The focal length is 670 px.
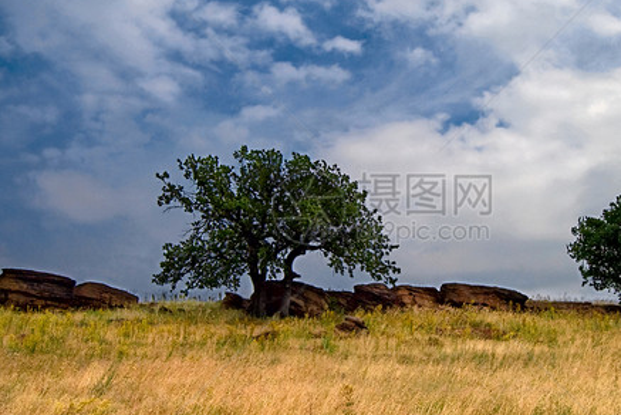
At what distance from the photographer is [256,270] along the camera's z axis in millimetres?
34064

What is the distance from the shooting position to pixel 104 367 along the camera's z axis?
50.1ft

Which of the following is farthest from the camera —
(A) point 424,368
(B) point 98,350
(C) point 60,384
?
(B) point 98,350

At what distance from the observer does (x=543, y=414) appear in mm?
9986

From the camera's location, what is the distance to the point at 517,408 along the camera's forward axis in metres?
10.3

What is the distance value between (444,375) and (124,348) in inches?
370

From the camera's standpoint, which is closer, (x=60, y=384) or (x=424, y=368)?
(x=60, y=384)

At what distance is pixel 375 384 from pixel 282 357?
5.34 m

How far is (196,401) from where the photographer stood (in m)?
10.7

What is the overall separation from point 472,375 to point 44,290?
1081 inches

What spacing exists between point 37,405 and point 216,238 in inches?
911

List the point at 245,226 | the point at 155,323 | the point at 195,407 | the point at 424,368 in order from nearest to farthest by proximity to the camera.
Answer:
the point at 195,407 < the point at 424,368 < the point at 155,323 < the point at 245,226

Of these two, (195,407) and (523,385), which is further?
(523,385)

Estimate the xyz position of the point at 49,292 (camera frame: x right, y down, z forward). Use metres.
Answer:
(-13.34, 4.40, 36.12)

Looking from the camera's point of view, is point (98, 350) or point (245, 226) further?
point (245, 226)

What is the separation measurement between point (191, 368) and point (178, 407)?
4.50 m

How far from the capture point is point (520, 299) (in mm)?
38632

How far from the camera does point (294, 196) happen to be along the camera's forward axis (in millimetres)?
34484

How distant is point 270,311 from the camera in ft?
113

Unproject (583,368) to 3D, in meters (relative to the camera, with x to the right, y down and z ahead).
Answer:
(6.80, 4.03, 15.91)

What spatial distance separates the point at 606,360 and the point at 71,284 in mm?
29340

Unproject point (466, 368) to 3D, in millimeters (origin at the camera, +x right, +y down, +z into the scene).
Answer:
(3889, 4006, 16127)

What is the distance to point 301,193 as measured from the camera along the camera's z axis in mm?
34349
